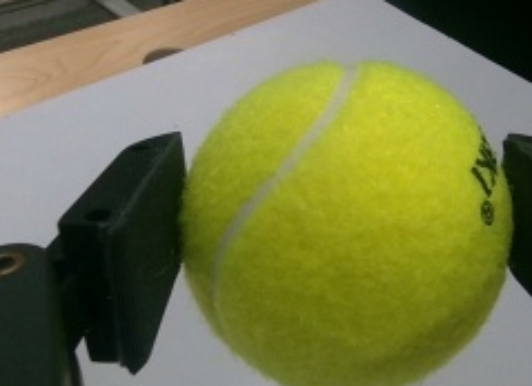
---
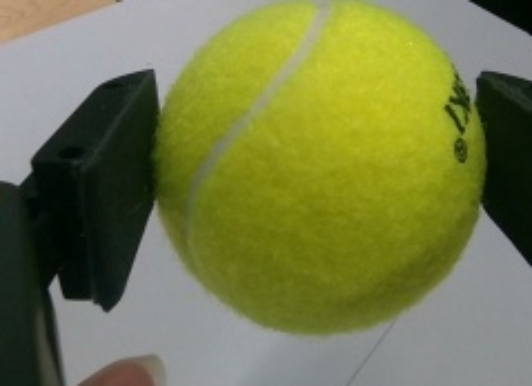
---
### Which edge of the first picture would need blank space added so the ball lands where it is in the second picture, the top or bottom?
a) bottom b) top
a)

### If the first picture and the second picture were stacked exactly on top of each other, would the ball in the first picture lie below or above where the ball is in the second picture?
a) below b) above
a)

